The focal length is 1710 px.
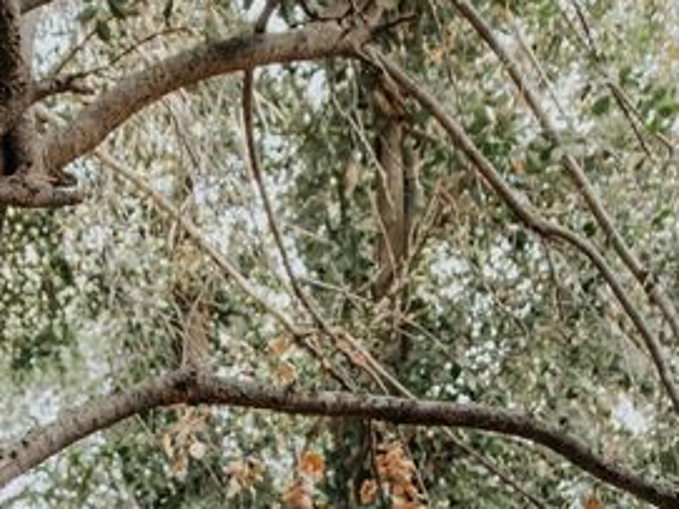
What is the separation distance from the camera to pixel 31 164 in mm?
2370

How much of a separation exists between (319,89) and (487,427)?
473 centimetres

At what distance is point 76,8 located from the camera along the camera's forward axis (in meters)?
5.54

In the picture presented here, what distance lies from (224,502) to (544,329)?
5.62 feet

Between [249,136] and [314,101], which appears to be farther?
[314,101]

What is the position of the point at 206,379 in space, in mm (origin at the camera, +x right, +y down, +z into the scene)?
(-211, 200, 2728)

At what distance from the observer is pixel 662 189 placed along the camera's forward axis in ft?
21.9

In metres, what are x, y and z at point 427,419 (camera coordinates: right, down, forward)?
(0.14, 0.27, 2.82)

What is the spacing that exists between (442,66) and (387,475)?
288 centimetres

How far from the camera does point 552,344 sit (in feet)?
23.5

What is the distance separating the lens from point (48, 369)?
10234 millimetres

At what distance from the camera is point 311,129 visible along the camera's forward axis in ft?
24.4

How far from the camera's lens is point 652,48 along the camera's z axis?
25.0ft

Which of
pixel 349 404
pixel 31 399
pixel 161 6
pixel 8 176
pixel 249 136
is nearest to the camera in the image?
pixel 8 176

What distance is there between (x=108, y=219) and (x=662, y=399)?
2.29 meters

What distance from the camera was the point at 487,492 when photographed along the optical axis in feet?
24.8

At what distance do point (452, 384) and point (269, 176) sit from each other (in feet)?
4.03

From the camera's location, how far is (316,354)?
3.70m

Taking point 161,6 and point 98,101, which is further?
point 161,6

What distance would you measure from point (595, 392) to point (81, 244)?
7.25 feet

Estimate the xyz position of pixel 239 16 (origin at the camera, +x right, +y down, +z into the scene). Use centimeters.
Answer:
(-35, -83, 595)

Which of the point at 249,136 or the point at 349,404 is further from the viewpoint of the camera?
the point at 249,136

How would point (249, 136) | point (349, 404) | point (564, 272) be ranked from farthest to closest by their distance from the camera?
1. point (564, 272)
2. point (249, 136)
3. point (349, 404)
